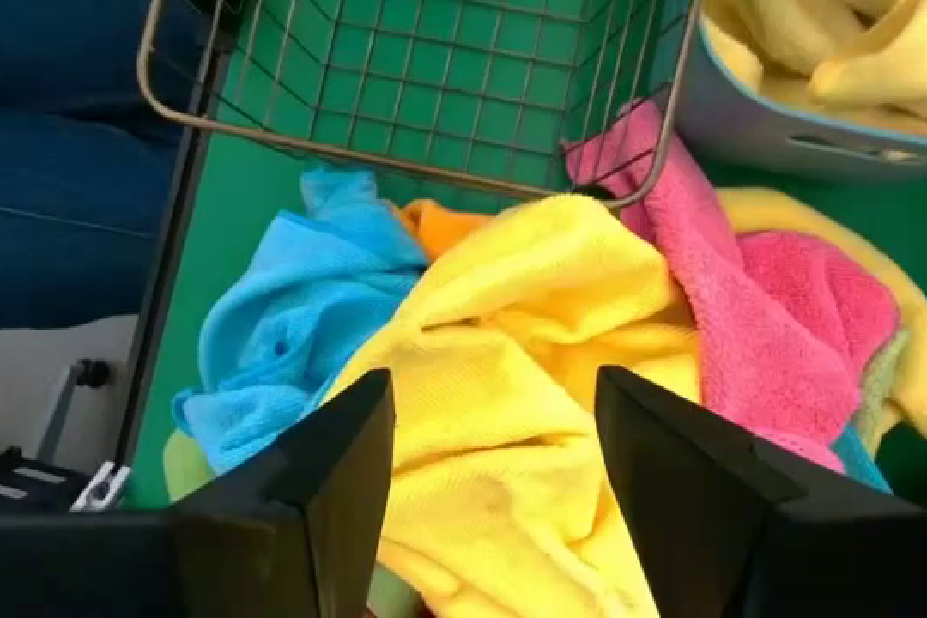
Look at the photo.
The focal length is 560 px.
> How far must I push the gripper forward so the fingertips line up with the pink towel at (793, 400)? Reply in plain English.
The pink towel at (793, 400) lies ahead of the gripper tips, along the gripper axis, by 11.7 cm.
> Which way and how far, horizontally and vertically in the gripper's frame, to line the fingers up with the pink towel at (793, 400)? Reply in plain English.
In the end effector's frame, pointing the fingers straight at the pink towel at (793, 400) calls for a shift of 14.4 cm to the right and 6.8 cm down.
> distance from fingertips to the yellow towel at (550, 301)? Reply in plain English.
The gap between the jaw tips and the yellow towel at (550, 301) is about 11.2 cm.
